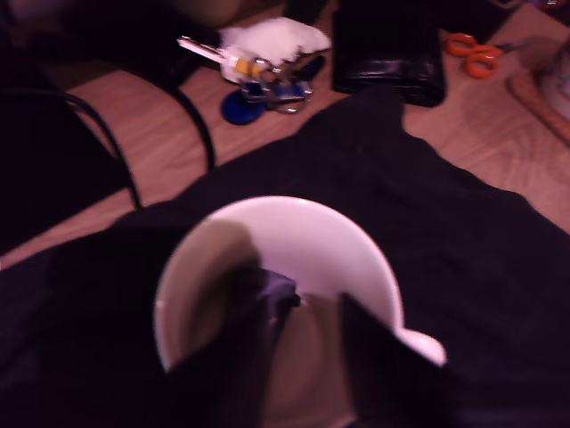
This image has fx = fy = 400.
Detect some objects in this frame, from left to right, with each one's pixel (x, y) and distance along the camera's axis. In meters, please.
- black cloth: [52, 167]; 0.226 m
- blue round key fob: [235, 109]; 0.273 m
- crumpled white tissue: [276, 40]; 0.299 m
- bunch of keys: [283, 89]; 0.284 m
- white mug: [327, 255]; 0.162 m
- black leather wallet: [398, 45]; 0.307 m
- black cloth: [478, 271]; 0.217 m
- orange scissors: [480, 61]; 0.351 m
- cork coaster: [523, 85]; 0.343 m

